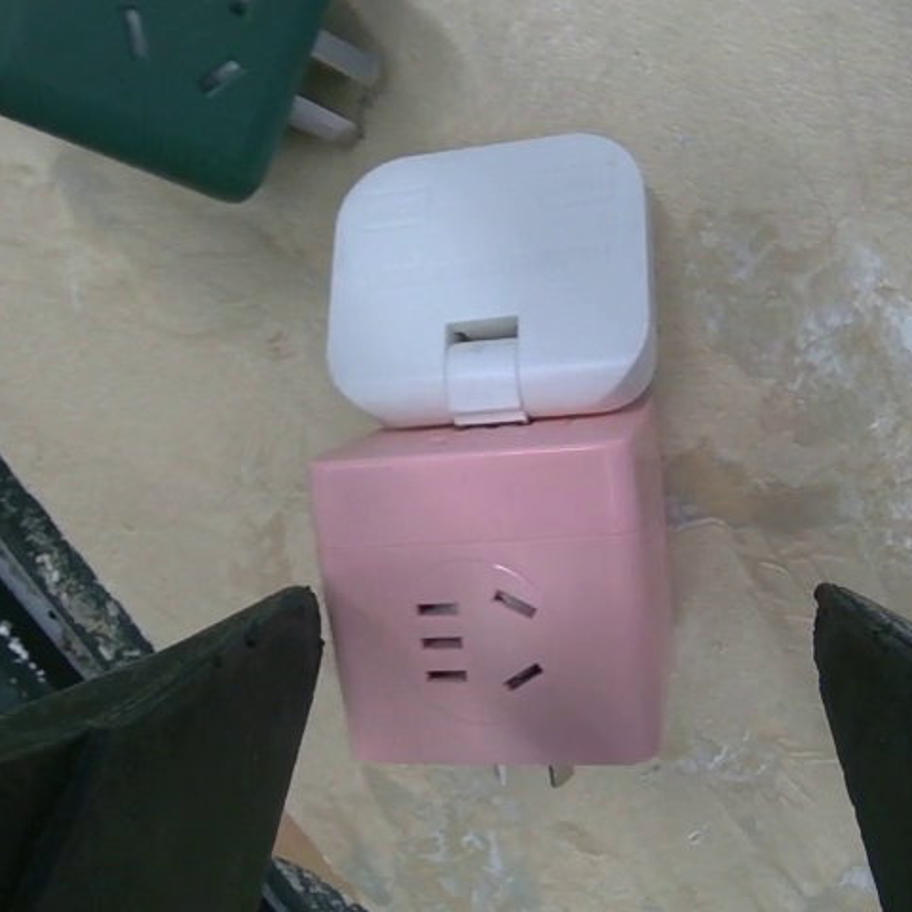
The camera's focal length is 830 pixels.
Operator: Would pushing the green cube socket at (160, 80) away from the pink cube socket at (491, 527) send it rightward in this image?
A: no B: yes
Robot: A
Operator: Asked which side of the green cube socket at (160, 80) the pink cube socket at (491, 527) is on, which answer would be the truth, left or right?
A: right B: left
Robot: A
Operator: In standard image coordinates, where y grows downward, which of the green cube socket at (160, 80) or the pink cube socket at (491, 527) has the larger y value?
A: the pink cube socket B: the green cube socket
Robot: A
